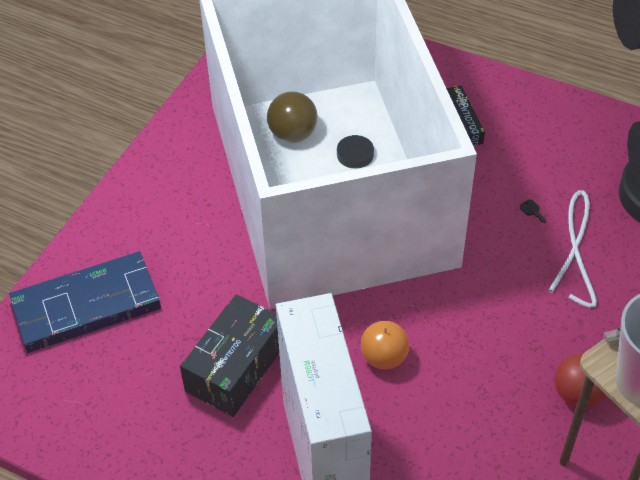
How far from the camera would you say the ball located at (x=292, y=117) is? -> 5.3 ft
how about the point at (x=493, y=447), is it farther than 3 ft from the camera
Write 1 for yes and 0 for no. -> 1
Is the separation between the point at (x=391, y=365) and the camera under 2.4 ft? Write 1 for yes and 0 for no. -> 0
What depth would a depth sensor at the camera report for the point at (x=413, y=431)? -> 4.5 ft
Let me know the depth of the box located at (x=322, y=392). -> 3.8 ft
